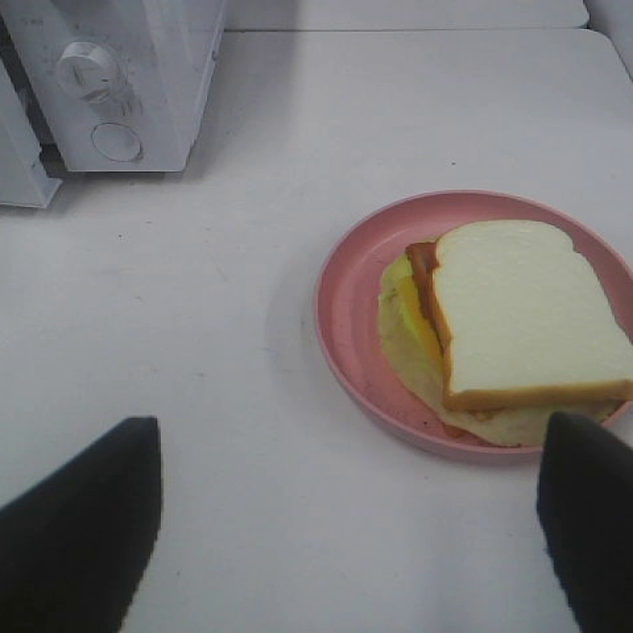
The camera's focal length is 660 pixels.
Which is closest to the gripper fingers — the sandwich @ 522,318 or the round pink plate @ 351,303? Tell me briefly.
The sandwich is nearest.
